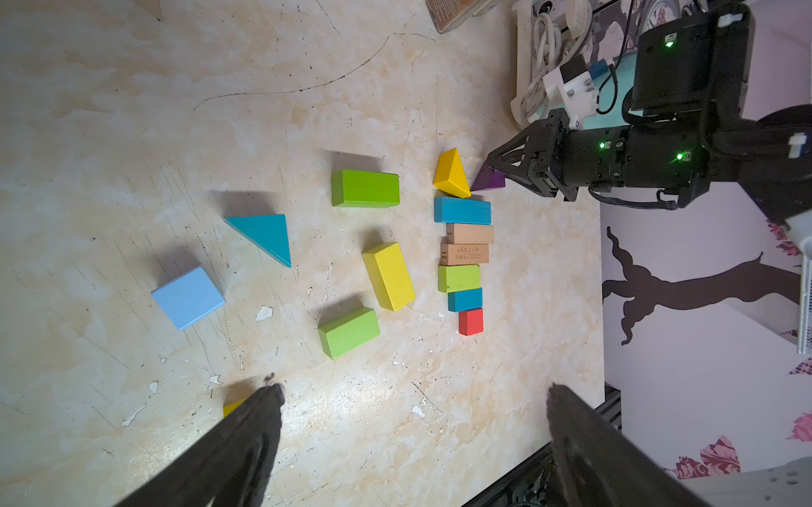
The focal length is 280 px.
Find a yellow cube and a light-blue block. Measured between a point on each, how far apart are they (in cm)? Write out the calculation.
Yellow cube: pixel (385, 261), depth ≈ 27.5 cm
Light-blue block: pixel (190, 296), depth ≈ 18.8 cm
Gap across the image ≈ 12.4 cm
Depth gap = 27.5 − 18.8 = 8.7 cm
Straight-line distance = √(gap across the image² + depth gap²) = √(12.4² + 8.7²) = 15.1 cm
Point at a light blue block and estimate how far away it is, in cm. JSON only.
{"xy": [455, 210], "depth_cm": 35.1}
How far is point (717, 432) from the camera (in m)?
0.536
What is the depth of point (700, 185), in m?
0.241
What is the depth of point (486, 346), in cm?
40.0
